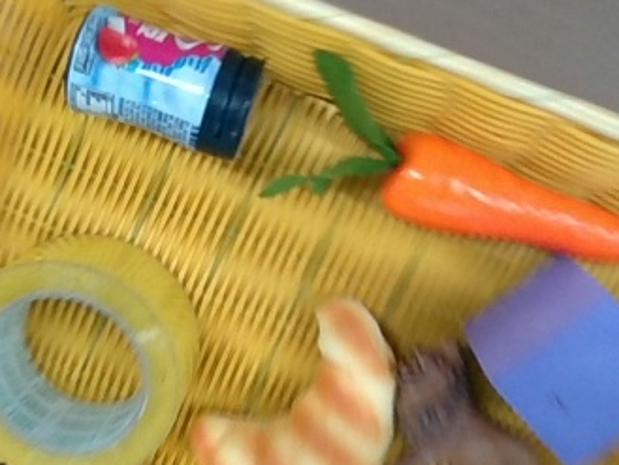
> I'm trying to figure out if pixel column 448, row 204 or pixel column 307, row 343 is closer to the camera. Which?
pixel column 448, row 204
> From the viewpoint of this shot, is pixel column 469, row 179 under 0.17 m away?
no
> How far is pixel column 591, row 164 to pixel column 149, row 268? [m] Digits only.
0.21
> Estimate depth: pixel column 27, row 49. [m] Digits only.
0.33
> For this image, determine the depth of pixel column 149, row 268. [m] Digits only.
0.36
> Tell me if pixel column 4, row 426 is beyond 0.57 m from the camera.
no
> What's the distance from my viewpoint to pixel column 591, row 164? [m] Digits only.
0.31
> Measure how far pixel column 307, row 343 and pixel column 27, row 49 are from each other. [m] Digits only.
0.20
